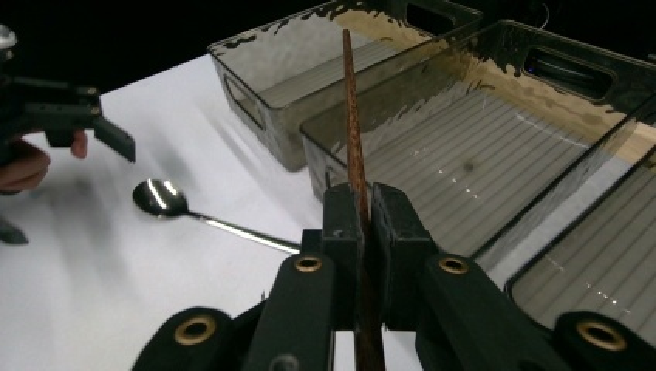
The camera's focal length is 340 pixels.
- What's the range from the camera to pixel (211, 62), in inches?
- About 19.4 inches.
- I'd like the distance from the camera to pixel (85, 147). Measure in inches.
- About 11.1 inches.
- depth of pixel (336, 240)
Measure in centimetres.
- About 6.9 centimetres.
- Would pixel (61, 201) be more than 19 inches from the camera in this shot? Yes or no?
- No.
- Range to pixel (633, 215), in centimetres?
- About 26.4 centimetres.
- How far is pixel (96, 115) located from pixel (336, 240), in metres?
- About 0.292 metres.
